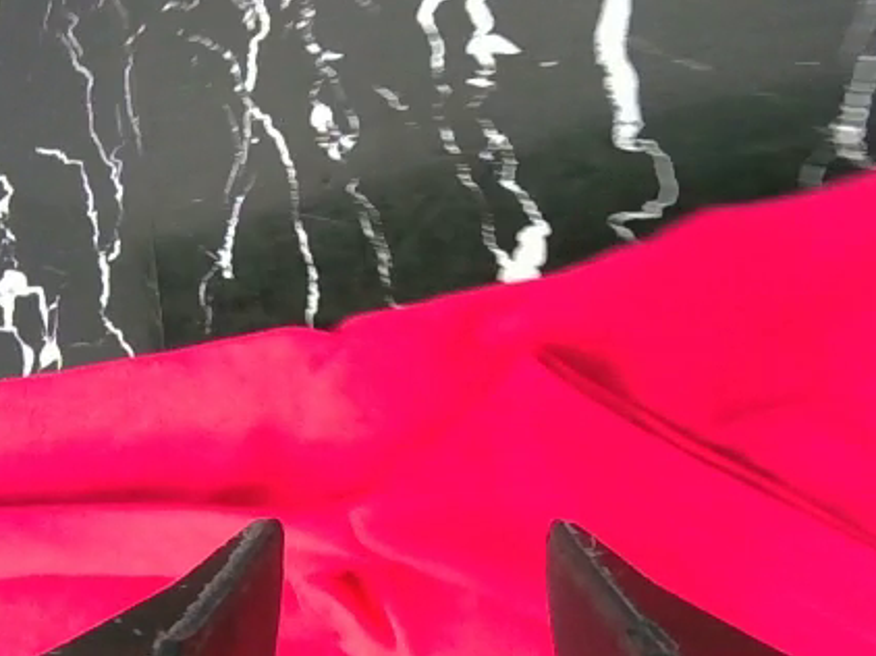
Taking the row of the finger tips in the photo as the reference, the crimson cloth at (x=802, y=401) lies above it.
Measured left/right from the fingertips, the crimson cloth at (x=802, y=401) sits 9.9 centimetres right.
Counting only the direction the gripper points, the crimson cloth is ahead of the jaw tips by 5.8 centimetres.
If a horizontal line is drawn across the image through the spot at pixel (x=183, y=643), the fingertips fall above it.
